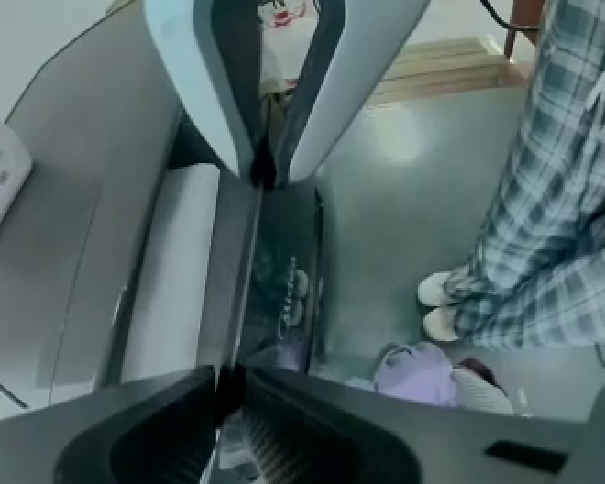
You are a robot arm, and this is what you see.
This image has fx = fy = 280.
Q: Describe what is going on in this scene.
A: The camera looks down past gripper jaws at a dark appliance on the left. On the right, someone in plaid trousers and pale footwear stands on a smooth floor. A small pile of fabric, including a purple piece, lies near their feet.
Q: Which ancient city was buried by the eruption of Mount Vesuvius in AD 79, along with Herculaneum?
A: Pompeii
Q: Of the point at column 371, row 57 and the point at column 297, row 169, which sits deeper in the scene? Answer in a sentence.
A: Depth comparison of the point at column 371, row 57 and the point at column 297, row 169: the farther is the point at column 297, row 169.
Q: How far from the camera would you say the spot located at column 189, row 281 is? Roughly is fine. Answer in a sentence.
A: The camera is separated from the spot located at column 189, row 281 by 13 centimeters.
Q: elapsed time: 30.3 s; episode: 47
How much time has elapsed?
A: The elapsed time is 30.3 s.
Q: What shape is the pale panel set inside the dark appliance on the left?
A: A long, narrow rectangle
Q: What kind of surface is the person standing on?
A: The person is standing on a smooth, shiny indoor floor.
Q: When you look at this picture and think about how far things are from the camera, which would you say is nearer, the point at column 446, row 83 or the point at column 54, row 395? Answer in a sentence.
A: Between the point at column 446, row 83 and the point at column 54, row 395, the one more in the foreground is the point at column 54, row 395.
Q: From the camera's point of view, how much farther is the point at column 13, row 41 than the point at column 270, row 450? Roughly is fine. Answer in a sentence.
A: The depth offset of the point at column 13, row 41 relative to the point at column 270, row 450 is 39 centimeters.
